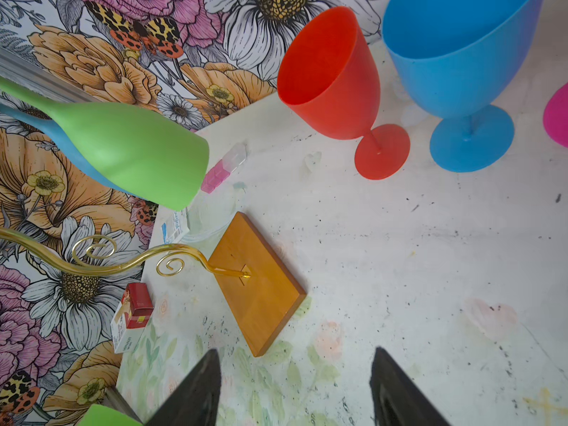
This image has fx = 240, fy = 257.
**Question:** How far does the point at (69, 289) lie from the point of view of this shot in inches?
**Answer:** 25.0 inches.

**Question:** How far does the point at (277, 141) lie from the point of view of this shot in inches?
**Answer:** 18.8 inches.

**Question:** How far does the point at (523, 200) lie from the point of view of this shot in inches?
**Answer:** 8.5 inches.

